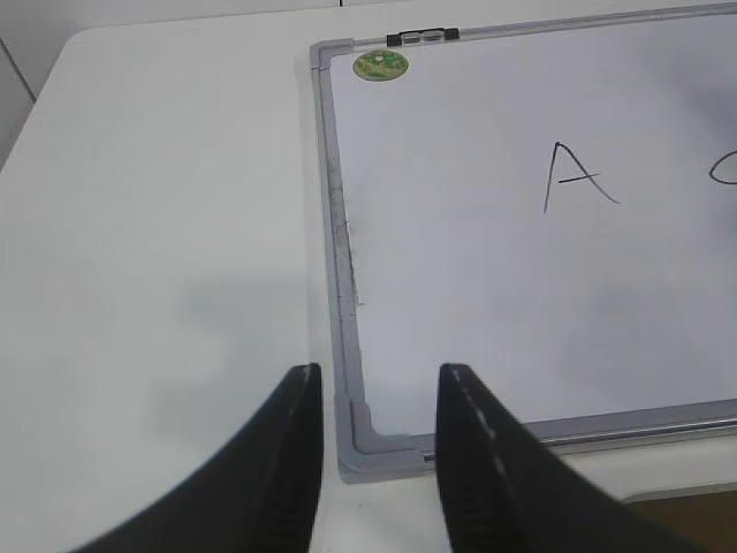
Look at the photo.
Give the depth of the point at x=55, y=143 relative to the camera. (Unit: inches) Return JSON.
Answer:
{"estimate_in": 20.6}
What distance separates the point at x=281, y=514 from the camera (inches)? Return JSON.
Answer:
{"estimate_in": 3.0}
Check: the point at x=661, y=484 nearer than 25 inches to camera? Return JSON.
Answer:
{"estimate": true}
Please report the distance between the lens and the point at x=711, y=179. (Unit: inches) Return JSON.
Answer:
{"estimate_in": 17.3}
